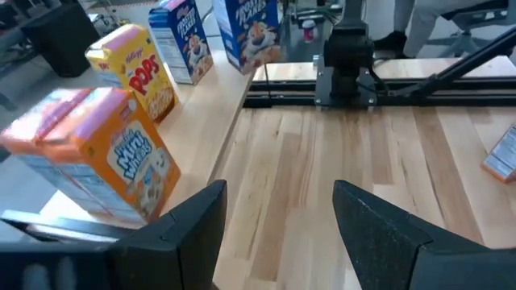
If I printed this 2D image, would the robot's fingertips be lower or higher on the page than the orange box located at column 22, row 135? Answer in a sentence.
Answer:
The robot's fingertips are lower in the 2D image.
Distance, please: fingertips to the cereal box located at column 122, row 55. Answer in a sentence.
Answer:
The cereal box located at column 122, row 55 lies roughly 29.6 cm from the fingertips.
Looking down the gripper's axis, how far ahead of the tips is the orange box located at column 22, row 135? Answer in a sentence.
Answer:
Depth-wise, along the approach, the orange box located at column 22, row 135 lies in front of the fingers by 10.0 cm.
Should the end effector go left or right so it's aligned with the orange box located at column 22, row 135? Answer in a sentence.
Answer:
To line up with the orange box located at column 22, row 135, the gripper must shift left.
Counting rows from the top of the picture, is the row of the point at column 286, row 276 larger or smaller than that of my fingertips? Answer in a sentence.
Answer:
The row number is larger for the point at column 286, row 276.
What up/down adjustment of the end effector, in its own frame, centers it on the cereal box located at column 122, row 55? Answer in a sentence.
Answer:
For the arm to point straight at the cereal box located at column 122, row 55, its up/down shift in the gripper frame is 5.2 cm up.
